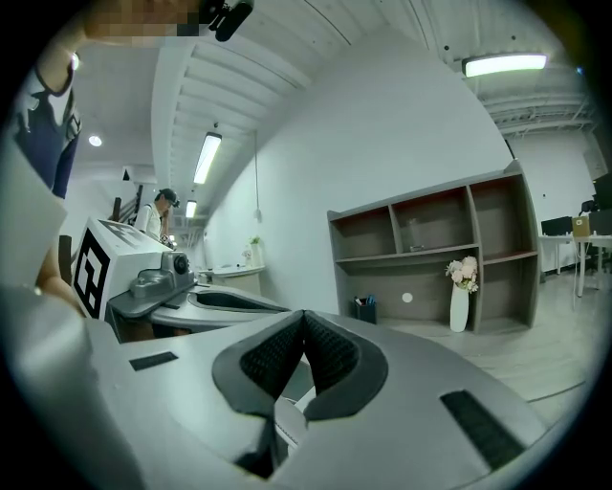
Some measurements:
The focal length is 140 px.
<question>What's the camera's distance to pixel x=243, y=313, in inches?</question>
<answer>about 3.8 in</answer>
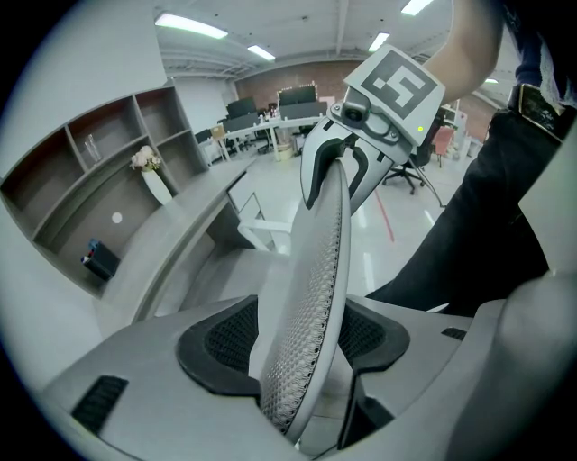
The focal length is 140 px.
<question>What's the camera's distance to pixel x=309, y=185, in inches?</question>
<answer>about 6.4 in</answer>
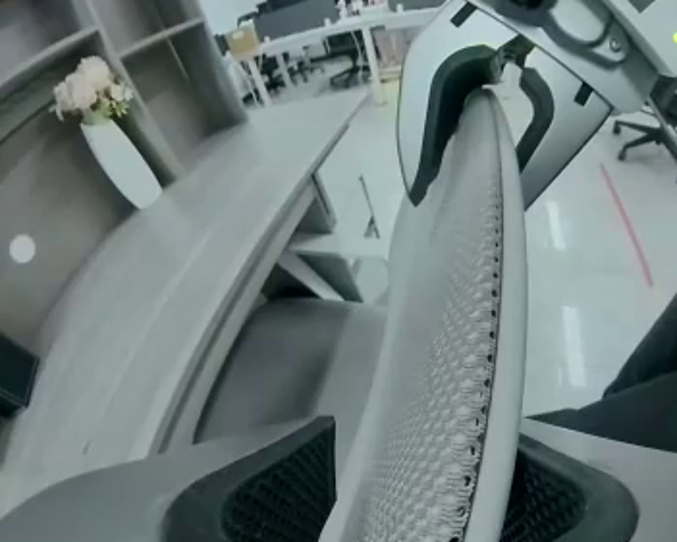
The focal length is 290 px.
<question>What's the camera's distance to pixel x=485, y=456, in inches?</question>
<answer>about 2.2 in</answer>
